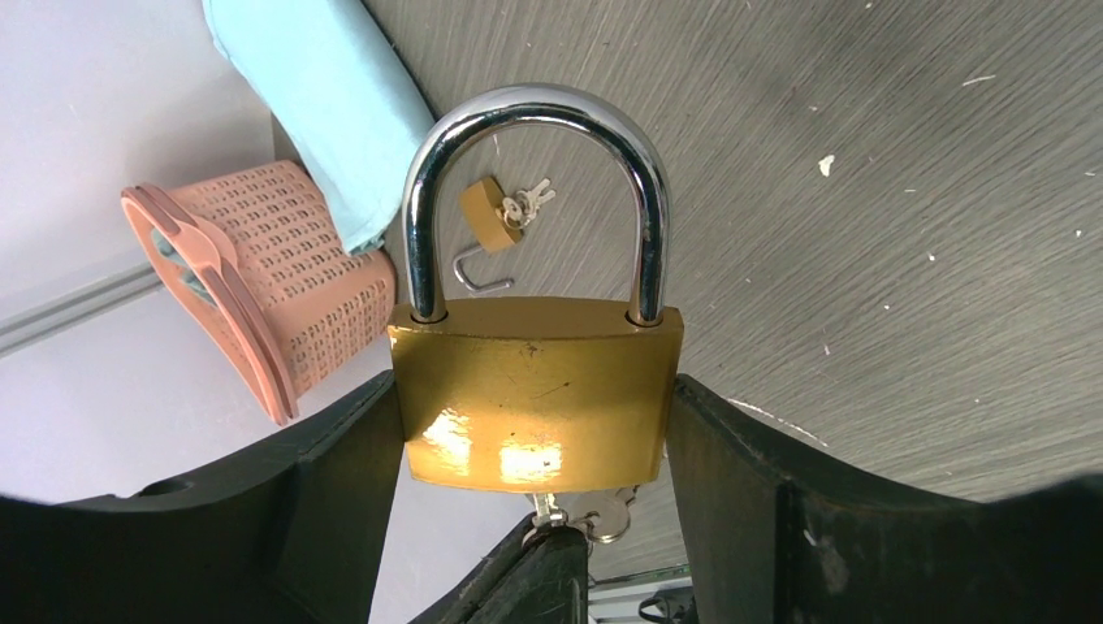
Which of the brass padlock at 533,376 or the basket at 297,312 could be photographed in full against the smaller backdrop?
the brass padlock

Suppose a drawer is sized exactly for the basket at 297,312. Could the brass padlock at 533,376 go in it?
yes

